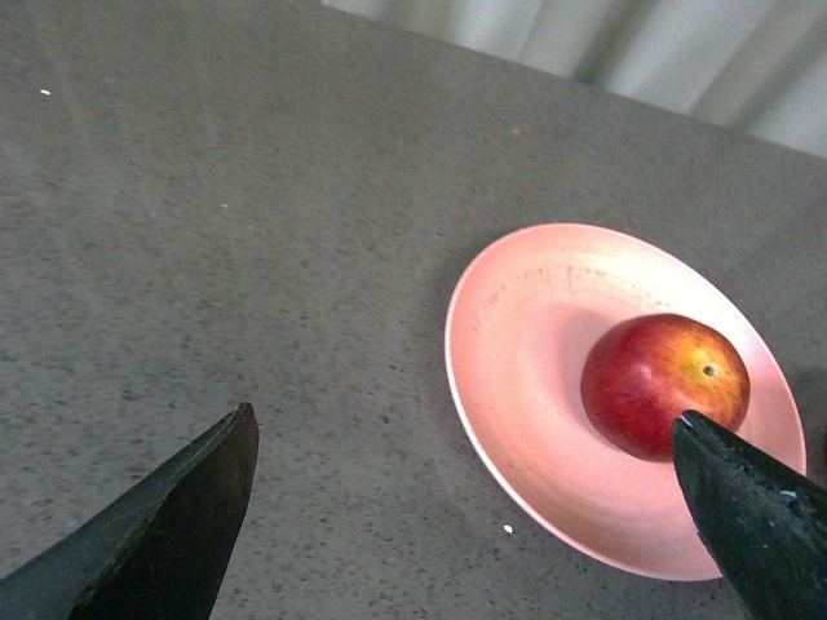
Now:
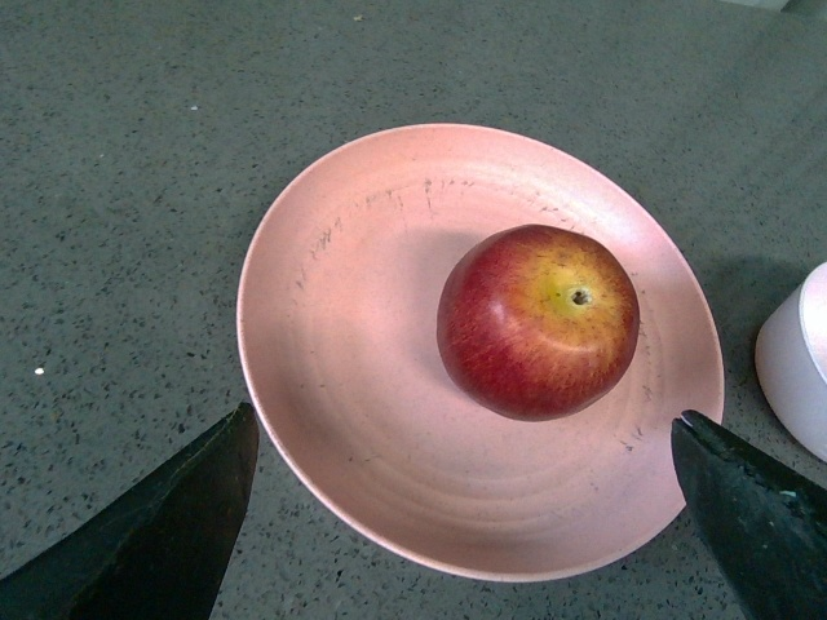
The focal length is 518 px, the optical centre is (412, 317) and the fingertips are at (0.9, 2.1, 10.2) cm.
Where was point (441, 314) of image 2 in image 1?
[589, 368]
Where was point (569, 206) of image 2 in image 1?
[679, 303]
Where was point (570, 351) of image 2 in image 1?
[701, 408]
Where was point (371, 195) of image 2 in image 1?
[527, 271]
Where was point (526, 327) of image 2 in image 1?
[670, 384]
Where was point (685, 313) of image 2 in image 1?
[773, 403]
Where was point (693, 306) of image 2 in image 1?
[780, 399]
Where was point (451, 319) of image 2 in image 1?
[604, 372]
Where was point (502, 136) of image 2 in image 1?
[632, 241]
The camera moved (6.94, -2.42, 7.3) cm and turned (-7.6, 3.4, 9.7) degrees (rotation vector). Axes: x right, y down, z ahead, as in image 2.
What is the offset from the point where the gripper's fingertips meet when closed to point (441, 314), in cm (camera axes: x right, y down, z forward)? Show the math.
Same point in image 1: (589, 368)
Lens distortion: small
With the camera's turn undone = (589, 368) rotated by (7.6, -3.4, -9.7) degrees = (555, 272)
Parallax in x = 555 − 441 = 114 px
Pixels from centre = 555 − 412 = 143 px
Depth = (focal length × move right − pixels from centre × move ahead) ÷ parallax = (518 × 6.94 − 143 × 7.3) ÷ 114 = (3594.92 − 1043.9) ÷ 114 = 2551.02 ÷ 114 = 22.4 cm
Right of the camera = (x − centre x) × depth ÷ focal length = (441 − 412) × 22.4 ÷ 518 = 1.3 cm
Down from the camera = (y − centre y) × depth ÷ focal length = (314 − 317) × 22.4 ÷ 518 = -0.1 cm
From the fingertips = (right, down, depth) − fingertips = (1.3, -0.1, 22.4) − (0.9, 2.1, 10.2) = (0.4, -2.2, 12.2) cm
Would the fingertips close on that exact spot? no
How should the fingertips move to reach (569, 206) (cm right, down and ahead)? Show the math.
Same point in image 1: (679, 303)
Lens distortion: small
With the camera's turn undone = (679, 303) rotated by (7.6, -3.4, -9.7) degrees = (634, 193)
Parallax in x = 634 − 569 = 65 px
Pixels from centre = 634 − 412 = 222 px
Depth = (focal length × move right − pixels from centre × move ahead) ÷ parallax = (518 × 6.94 − 222 × 7.3) ÷ 65 = (3594.92 − 1620.6) ÷ 65 = 1974.32 ÷ 65 = 30.4 cm
Right of the camera = (x − centre x) × depth ÷ focal length = (569 − 412) × 30.4 ÷ 518 = 9.2 cm
Down from the camera = (y − centre y) × depth ÷ focal length = (206 − 317) × 30.4 ÷ 518 = -6.5 cm
From the fingertips = (right, down, depth) − fingertips = (9.2, -6.5, 30.4) − (0.9, 2.1, 10.2) = (8.3, -8.6, 20.2) cm
Would the fingertips close on that exact spot? no
